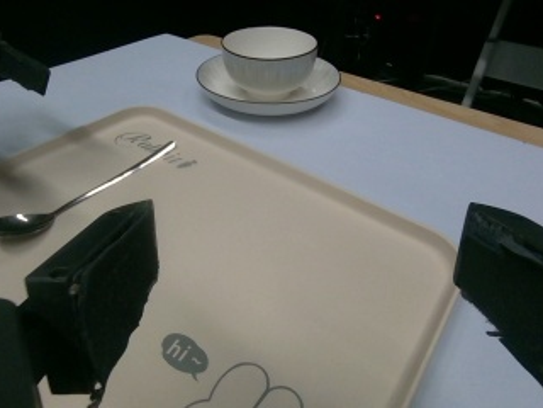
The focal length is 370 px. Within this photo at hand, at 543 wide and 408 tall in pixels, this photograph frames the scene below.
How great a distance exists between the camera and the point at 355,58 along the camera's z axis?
1927 millimetres

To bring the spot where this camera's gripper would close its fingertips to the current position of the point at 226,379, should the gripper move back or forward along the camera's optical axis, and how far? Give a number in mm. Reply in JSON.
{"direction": "forward", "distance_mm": 90}

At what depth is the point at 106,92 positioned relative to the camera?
478 millimetres

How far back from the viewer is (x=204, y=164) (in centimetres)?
35.8

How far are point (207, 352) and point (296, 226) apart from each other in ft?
0.396

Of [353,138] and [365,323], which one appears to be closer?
[365,323]

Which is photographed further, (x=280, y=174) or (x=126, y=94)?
(x=126, y=94)

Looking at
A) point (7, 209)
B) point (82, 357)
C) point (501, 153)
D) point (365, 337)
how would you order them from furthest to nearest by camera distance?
1. point (501, 153)
2. point (7, 209)
3. point (365, 337)
4. point (82, 357)

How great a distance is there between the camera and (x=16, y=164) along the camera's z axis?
0.341 meters

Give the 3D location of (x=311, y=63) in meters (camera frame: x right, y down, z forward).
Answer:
(0.045, -0.159, 0.418)

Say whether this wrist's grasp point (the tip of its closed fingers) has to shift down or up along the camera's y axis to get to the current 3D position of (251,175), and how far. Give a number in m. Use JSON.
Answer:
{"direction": "up", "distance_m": 0.033}

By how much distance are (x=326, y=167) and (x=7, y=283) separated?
0.903 ft

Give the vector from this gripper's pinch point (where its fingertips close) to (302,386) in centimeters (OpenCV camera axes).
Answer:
(0.9, 9.3, 8.8)

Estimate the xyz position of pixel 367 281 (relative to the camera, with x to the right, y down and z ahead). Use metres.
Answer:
(0.067, 0.053, 0.256)

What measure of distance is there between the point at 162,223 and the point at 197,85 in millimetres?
272

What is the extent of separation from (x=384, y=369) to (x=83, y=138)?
354 mm

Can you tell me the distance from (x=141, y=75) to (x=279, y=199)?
0.332 meters

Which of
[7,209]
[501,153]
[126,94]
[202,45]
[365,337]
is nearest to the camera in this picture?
[365,337]

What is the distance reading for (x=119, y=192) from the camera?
0.322m

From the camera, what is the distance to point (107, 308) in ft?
0.226

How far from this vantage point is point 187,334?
0.730ft

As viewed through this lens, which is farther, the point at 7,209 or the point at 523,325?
the point at 7,209

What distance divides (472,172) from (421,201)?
0.081m

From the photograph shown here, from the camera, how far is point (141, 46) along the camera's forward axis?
0.613m

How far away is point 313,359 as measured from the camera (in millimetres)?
213

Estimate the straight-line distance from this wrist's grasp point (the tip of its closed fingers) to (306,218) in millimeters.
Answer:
192

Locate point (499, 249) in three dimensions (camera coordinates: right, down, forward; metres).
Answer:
(0.046, 0.009, 0.075)
